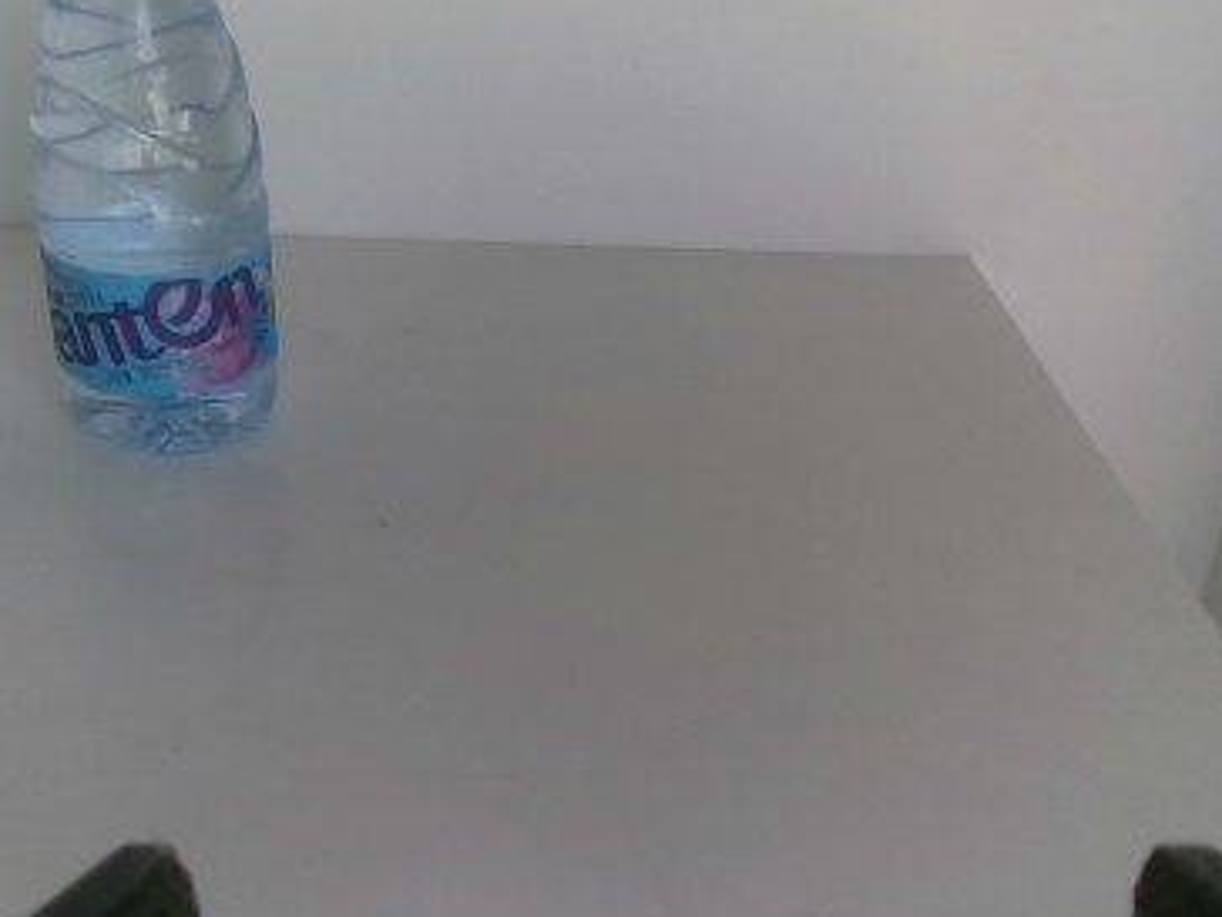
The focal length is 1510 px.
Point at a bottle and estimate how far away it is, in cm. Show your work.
Location: (146, 139)
Edge pixels: (34, 207), (260, 178)
Size in the image = sqrt((260 - 34)^2 + (207 - 178)^2) = 228 px
True size ≈ 6.5 cm
Depth = focal length * true size / size in the image = 1510 * 6.5 / 228 = 43.0 cm
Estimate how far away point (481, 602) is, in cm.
41.7
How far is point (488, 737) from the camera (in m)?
0.36
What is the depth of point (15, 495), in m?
0.45
